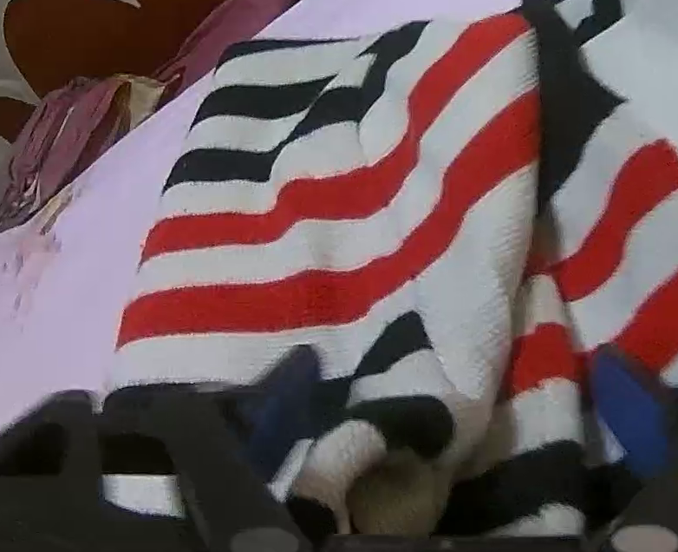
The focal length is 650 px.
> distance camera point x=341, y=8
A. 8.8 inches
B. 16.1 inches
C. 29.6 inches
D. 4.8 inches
B.
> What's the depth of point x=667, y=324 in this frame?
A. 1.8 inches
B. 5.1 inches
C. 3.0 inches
B.
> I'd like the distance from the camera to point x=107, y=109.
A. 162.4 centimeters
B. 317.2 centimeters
A.
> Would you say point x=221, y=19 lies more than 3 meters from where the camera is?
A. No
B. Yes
A.
